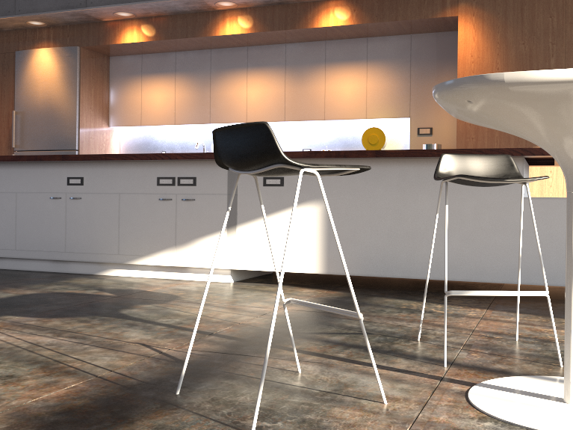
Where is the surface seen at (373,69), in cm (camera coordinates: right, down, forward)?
(96, -159, 720)

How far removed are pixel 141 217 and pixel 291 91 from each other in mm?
3016

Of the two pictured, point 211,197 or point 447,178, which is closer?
point 447,178

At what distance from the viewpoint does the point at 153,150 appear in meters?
8.56

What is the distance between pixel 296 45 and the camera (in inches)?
297

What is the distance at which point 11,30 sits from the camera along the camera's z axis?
8.40 m

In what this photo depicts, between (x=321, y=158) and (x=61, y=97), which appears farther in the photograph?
(x=61, y=97)

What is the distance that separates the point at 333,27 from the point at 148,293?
3766mm

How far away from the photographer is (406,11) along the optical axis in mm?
6507

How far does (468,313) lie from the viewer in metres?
3.65

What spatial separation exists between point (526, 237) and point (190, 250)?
242cm

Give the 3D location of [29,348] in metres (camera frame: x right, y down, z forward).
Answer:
(-1.03, 0.54, 2.72)

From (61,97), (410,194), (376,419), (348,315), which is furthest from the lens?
(61,97)

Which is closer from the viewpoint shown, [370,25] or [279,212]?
[279,212]

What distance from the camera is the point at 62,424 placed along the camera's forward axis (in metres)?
1.81

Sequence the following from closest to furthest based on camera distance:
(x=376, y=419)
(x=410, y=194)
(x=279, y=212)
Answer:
(x=376, y=419) → (x=410, y=194) → (x=279, y=212)

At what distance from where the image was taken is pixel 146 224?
17.0 feet

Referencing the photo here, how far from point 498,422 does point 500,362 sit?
2.43ft

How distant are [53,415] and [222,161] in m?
0.88

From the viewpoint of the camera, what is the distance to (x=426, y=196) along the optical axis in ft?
14.3

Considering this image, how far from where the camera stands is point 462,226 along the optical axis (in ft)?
14.0

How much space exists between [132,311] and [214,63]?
4.89 metres

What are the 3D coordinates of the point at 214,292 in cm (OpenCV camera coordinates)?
(-48, 51, 442)
